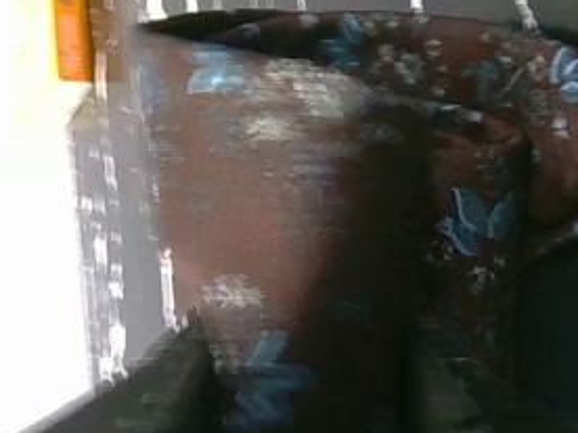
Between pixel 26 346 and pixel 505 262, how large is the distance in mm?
554

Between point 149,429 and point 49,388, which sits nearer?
point 149,429

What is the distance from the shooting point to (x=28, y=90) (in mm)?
610

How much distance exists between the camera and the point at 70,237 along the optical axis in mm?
626

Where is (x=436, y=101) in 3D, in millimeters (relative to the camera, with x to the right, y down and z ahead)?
(25, -20, 139)

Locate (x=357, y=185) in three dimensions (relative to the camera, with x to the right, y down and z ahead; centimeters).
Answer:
(1.0, -0.4, 11.5)

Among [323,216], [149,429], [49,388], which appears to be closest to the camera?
[149,429]

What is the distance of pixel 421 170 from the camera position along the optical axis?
0.123 m

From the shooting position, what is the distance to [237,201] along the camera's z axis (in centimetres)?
11.9

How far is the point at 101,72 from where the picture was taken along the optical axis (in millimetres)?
505

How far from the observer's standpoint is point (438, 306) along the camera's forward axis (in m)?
0.128

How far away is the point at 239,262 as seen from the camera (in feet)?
0.389

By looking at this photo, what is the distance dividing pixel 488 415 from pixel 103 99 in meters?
0.439

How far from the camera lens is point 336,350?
119mm

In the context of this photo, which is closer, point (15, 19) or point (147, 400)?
point (147, 400)

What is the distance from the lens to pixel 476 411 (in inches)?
3.84

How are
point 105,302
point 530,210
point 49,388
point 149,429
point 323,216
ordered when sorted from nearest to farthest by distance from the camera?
point 149,429, point 323,216, point 530,210, point 105,302, point 49,388

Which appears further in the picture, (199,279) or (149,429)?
(199,279)

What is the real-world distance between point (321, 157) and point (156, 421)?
0.042 m

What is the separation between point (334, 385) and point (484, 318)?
30mm

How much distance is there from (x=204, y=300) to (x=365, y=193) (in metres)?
0.029

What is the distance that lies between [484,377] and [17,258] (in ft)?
1.875

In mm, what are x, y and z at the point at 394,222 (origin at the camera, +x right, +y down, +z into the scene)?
(16, 1, 120)
